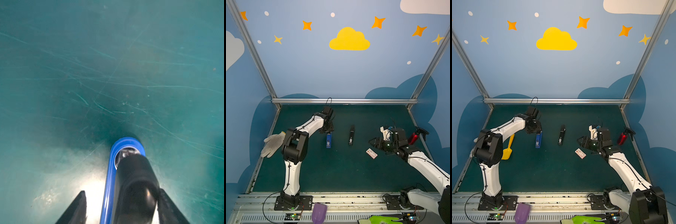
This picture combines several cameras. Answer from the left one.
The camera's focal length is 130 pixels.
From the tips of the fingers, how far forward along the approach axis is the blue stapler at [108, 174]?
0.030 meters
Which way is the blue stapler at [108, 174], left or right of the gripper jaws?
left
